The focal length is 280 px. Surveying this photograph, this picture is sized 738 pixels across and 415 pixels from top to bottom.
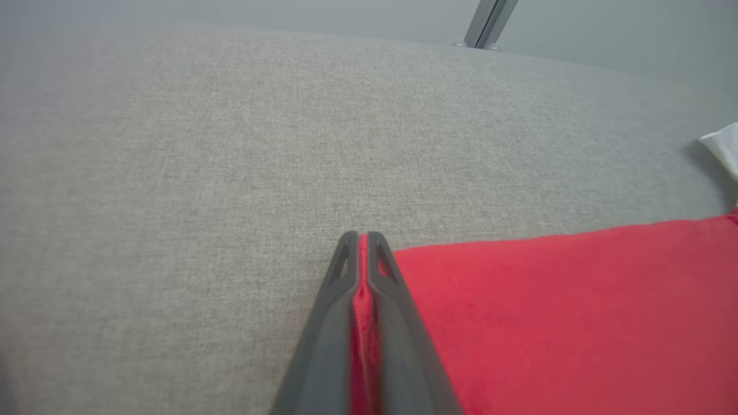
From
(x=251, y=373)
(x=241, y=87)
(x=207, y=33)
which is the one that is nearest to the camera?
(x=251, y=373)

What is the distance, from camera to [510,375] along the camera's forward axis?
9.5 centimetres

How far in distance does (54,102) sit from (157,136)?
71 mm

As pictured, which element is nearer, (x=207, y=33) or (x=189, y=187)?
(x=189, y=187)

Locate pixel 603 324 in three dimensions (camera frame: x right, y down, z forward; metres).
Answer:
(0.092, 0.048, 0.108)

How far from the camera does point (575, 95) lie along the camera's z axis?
0.229 meters

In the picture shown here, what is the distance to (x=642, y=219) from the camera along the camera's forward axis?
0.151 m

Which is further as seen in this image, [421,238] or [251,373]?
[421,238]

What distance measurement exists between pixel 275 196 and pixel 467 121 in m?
0.124

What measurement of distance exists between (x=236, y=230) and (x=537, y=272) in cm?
12.4

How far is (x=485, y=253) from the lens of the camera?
0.120 meters

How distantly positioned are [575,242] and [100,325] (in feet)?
0.615

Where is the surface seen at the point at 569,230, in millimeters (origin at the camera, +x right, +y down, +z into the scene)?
(99, 14, 138)

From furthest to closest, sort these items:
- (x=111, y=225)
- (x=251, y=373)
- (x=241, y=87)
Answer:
(x=241, y=87) → (x=111, y=225) → (x=251, y=373)

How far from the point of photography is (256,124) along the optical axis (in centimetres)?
15.1

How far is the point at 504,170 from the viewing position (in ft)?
0.510

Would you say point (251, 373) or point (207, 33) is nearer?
point (251, 373)

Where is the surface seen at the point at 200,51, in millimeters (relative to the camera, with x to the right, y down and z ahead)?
(-114, -103, 191)

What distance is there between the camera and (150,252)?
0.104 metres

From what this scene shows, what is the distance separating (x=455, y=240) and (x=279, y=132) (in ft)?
0.334

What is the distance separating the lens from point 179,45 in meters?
0.194

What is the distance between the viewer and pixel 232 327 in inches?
3.72

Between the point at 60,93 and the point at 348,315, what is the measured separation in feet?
0.675
